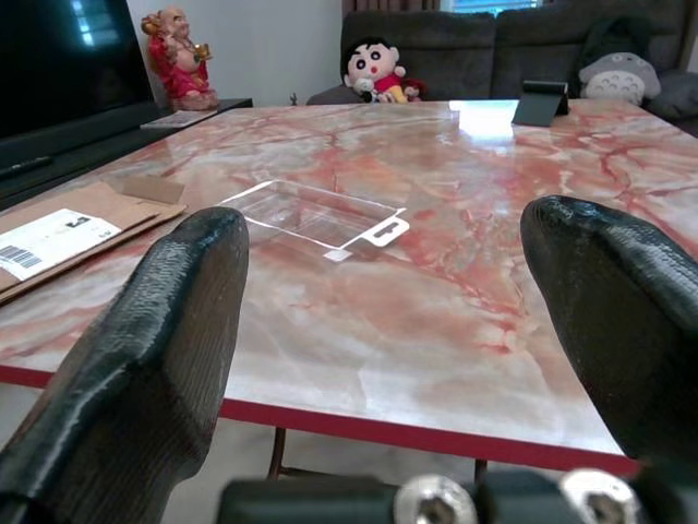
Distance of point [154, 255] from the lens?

approximately 6.9 centimeters

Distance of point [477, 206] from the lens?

approximately 47.8 centimeters

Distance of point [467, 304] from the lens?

approximately 32.2 centimeters

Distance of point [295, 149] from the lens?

approximately 75.3 centimeters

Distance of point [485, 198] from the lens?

approximately 49.7 centimeters

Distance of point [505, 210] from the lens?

approximately 46.0 centimeters

